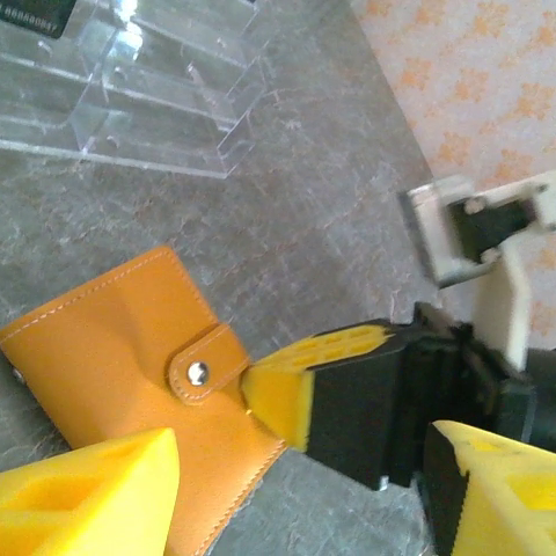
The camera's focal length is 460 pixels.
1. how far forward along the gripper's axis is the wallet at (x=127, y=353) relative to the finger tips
6.7 centimeters.
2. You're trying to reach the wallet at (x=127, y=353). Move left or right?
Left.
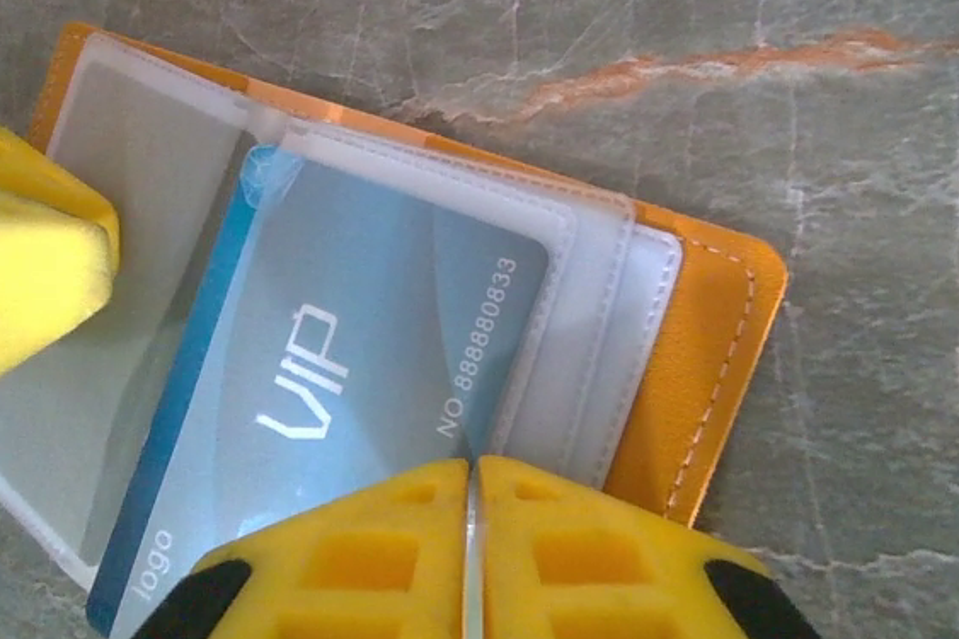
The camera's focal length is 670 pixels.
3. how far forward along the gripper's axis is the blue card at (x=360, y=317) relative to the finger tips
1.7 centimeters.
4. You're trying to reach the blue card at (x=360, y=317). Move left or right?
Left.
